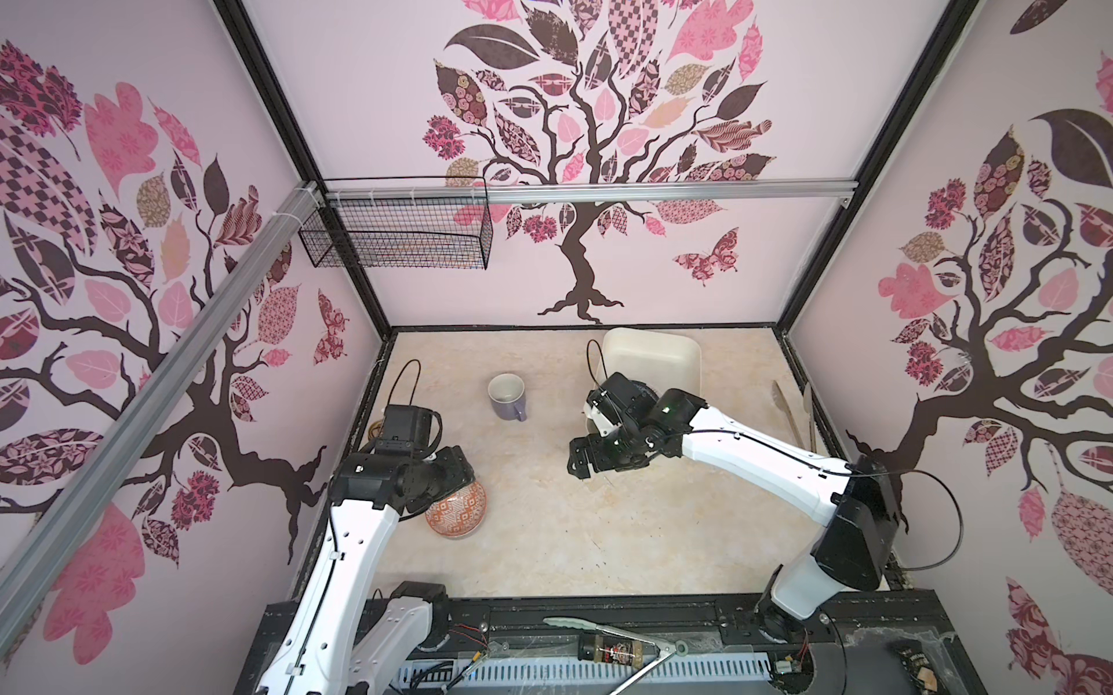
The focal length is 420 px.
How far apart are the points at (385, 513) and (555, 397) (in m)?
0.646
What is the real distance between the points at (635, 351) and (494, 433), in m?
0.437
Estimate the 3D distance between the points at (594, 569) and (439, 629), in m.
0.300
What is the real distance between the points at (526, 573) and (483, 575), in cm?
8.4
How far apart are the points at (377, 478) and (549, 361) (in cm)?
71.3
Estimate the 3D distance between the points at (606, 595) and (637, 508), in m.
0.182
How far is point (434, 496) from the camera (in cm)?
65.3
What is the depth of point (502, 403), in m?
0.978
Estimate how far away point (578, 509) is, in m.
0.896
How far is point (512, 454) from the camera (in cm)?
98.0
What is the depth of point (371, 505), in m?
0.468
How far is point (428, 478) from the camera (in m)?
0.600
